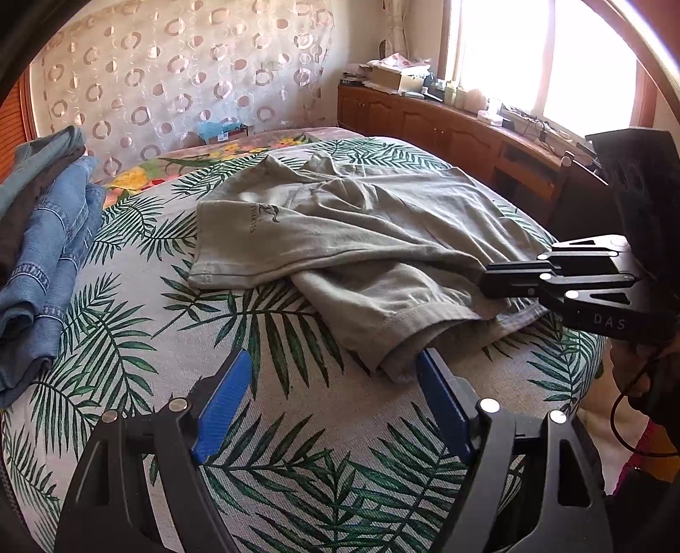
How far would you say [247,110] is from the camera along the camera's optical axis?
1518 mm

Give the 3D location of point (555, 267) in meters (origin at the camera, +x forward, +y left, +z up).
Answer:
(0.142, -0.164, 0.014)

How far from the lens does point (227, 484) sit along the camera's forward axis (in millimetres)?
91

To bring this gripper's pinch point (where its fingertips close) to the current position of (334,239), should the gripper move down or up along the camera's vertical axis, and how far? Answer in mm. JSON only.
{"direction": "up", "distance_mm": 67}

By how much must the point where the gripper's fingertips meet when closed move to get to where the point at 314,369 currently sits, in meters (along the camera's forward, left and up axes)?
(0.007, 0.010, -0.010)

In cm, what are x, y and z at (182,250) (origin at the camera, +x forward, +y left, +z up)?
(19.9, 12.9, 3.1)

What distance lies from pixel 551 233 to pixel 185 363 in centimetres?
91.5

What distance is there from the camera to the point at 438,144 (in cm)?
123.5

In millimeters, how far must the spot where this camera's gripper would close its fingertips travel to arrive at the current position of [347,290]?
44

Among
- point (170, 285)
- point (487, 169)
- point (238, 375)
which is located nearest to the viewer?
point (238, 375)

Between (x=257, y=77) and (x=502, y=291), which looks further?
(x=257, y=77)

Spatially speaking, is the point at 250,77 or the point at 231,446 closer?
the point at 231,446

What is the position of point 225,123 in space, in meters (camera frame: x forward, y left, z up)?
(1.495, 0.764, 1.155)

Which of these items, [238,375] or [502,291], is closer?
[238,375]

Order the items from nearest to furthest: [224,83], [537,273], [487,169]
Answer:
[537,273] < [487,169] < [224,83]

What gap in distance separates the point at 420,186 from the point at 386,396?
254 mm

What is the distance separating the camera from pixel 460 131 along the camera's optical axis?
3.536 ft

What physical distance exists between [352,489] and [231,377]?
75mm

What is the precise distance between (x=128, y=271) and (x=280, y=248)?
0.145m

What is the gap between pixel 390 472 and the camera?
0.100m

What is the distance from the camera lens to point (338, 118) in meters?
1.855

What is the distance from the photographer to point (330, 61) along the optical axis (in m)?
1.475

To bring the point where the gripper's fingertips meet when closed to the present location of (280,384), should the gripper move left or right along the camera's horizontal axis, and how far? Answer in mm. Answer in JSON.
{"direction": "left", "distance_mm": 27}

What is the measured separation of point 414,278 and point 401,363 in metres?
0.052

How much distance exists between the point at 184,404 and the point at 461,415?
87 millimetres

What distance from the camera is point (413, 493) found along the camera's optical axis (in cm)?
9.2

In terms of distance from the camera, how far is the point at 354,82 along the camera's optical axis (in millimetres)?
1549
